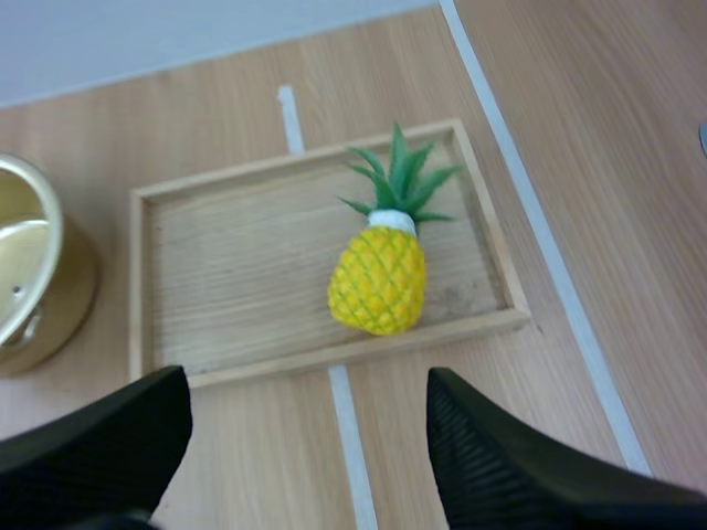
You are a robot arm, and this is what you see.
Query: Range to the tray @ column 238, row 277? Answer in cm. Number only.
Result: 29.3
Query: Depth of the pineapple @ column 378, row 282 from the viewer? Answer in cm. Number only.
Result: 22.9
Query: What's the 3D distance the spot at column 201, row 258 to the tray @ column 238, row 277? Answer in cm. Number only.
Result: 3.1
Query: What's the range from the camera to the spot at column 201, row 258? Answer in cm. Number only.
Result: 29.9
